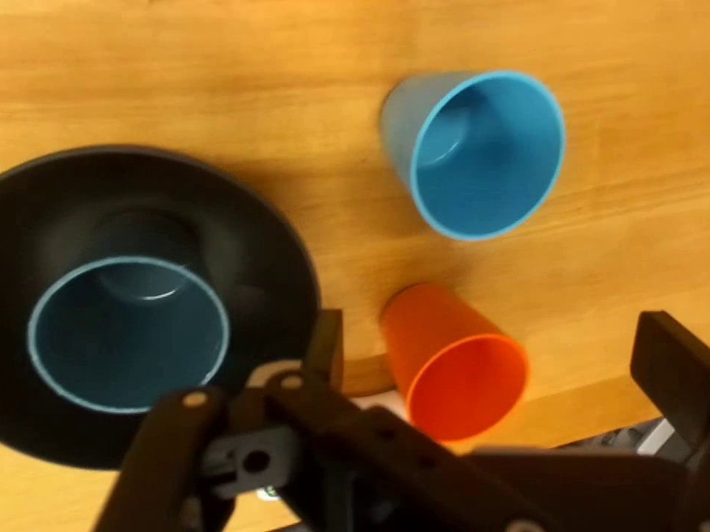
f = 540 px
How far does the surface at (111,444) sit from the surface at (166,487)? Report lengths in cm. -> about 23.3 centimeters
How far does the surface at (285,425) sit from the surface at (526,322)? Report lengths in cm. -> about 33.2 centimeters
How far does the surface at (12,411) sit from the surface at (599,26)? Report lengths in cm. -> about 38.0 centimeters
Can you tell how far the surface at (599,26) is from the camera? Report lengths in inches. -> about 12.5 inches
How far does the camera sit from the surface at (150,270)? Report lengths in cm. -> about 30.3 centimeters
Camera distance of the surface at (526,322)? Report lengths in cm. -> about 40.8 centimeters
